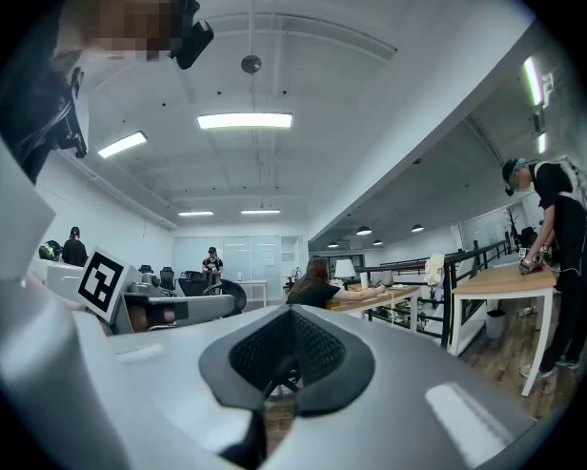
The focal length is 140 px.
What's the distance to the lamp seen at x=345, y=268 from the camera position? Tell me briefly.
I'd say 1.33m.

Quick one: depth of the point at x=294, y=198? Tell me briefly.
5.07m or so.

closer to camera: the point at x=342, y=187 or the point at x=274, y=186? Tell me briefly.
The point at x=342, y=187, it seems.

